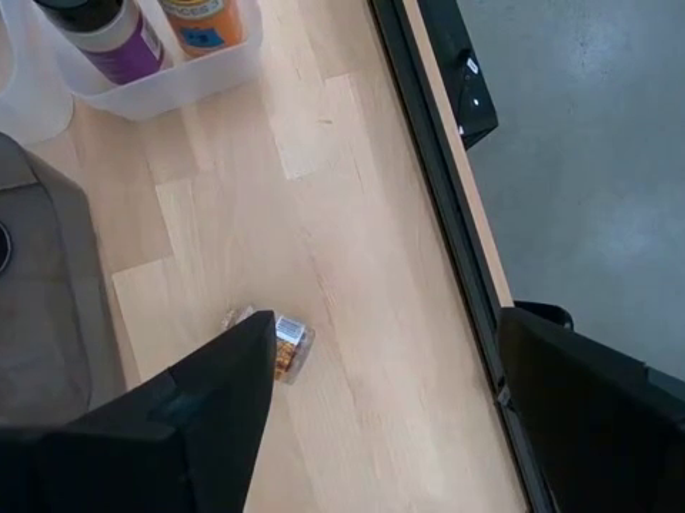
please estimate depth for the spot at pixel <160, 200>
34.0 cm

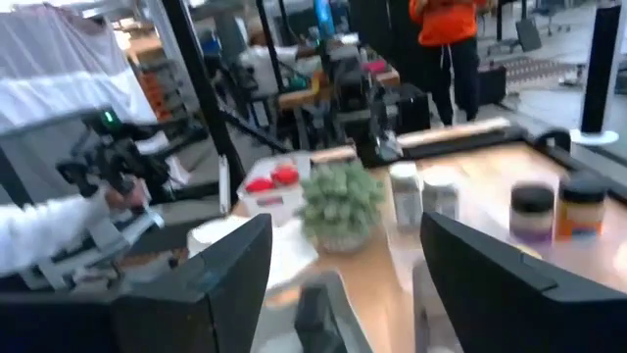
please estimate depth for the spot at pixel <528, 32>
426.3 cm

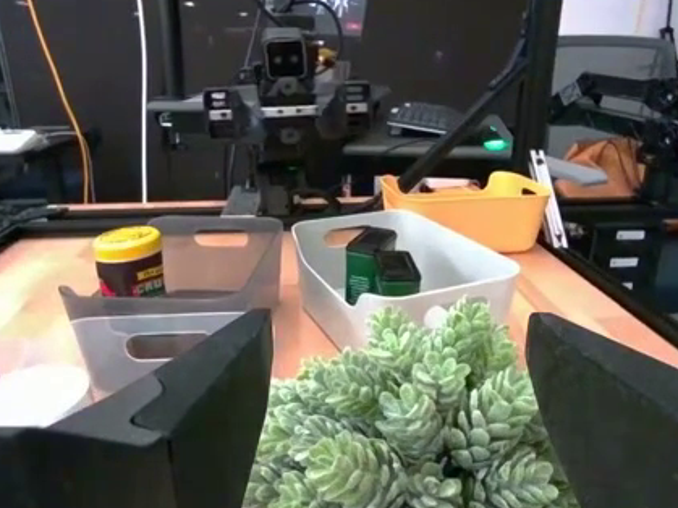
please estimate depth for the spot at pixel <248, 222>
53.6 cm

